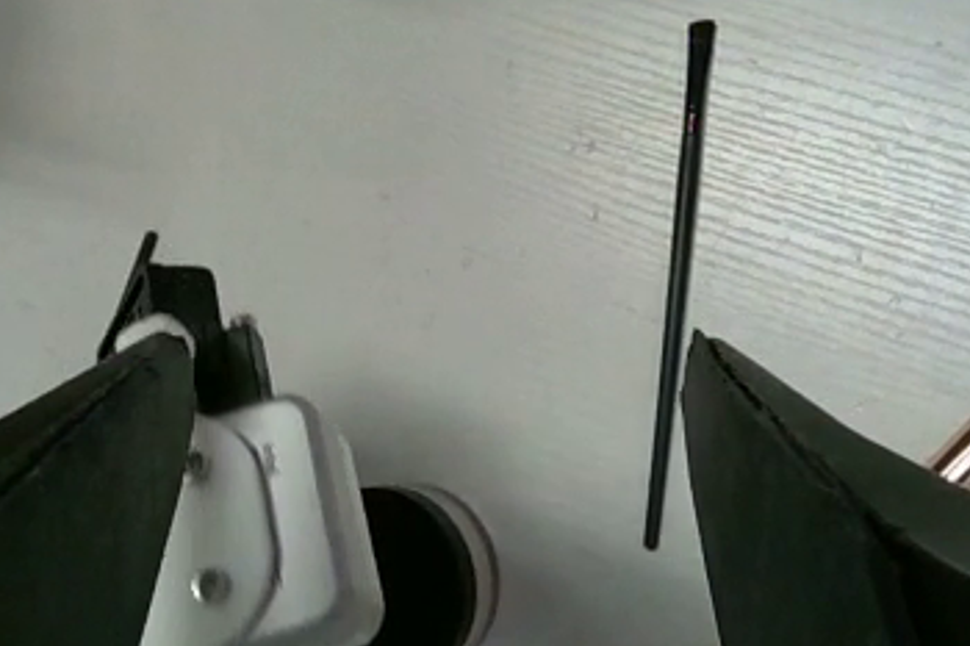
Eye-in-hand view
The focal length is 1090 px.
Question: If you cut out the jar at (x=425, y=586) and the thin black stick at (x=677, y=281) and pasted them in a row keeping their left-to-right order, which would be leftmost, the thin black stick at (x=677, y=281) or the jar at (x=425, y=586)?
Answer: The jar

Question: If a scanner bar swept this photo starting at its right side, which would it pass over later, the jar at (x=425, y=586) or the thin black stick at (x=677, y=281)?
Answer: The jar

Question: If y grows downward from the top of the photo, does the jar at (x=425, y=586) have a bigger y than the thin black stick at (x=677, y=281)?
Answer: Yes

